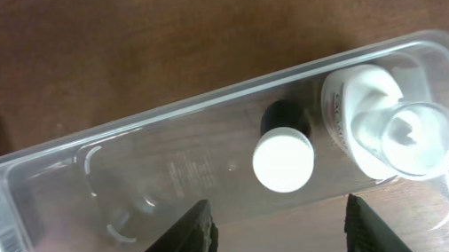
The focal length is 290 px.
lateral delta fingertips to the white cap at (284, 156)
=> right 0.9 centimeters
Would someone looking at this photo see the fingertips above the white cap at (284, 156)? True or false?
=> false
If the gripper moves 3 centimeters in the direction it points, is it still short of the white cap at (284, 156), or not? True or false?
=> true
